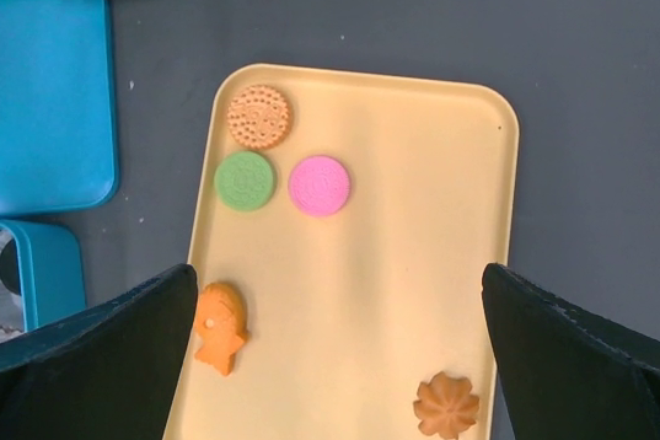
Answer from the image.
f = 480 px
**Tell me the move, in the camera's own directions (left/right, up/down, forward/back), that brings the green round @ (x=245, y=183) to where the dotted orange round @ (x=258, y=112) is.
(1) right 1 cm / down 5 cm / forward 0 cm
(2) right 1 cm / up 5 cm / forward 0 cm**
(2)

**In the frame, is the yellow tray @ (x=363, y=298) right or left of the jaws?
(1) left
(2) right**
(2)

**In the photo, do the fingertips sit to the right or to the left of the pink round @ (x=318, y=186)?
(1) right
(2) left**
(1)

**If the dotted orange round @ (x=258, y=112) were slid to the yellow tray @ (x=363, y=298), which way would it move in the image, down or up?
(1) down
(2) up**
(1)

